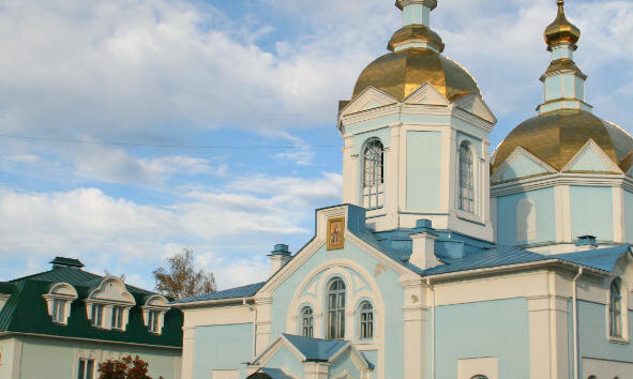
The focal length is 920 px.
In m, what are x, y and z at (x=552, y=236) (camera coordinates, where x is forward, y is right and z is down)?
(26.87, 6.98, 1.38)

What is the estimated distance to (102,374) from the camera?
29966mm

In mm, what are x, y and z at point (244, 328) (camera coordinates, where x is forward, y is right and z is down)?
(25324, -1955, 3800)

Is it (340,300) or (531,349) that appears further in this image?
(340,300)

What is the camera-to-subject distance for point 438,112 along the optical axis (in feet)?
78.9

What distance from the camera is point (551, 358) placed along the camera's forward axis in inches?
740

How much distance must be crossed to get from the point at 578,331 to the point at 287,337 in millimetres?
6619

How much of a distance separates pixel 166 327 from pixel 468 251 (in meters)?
18.1

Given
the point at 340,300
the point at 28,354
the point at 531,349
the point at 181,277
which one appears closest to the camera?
the point at 531,349

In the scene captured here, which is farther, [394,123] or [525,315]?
[394,123]

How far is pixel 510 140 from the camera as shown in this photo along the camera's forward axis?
29.1m

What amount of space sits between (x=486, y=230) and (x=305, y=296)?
5226 millimetres

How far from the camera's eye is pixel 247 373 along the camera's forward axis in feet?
78.9

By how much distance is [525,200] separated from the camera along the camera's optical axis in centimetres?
2778

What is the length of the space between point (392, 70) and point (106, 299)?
54.6 feet

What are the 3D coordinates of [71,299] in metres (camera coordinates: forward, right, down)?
(34.57, -9.04, 4.06)

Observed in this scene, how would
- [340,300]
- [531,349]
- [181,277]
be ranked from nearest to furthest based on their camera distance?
[531,349] < [340,300] < [181,277]

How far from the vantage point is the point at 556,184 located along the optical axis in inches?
1066

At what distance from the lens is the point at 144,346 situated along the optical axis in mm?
36374

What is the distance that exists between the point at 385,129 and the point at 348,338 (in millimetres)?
5741

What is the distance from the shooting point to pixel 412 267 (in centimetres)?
2160

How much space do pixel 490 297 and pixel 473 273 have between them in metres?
0.63

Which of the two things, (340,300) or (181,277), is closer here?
(340,300)
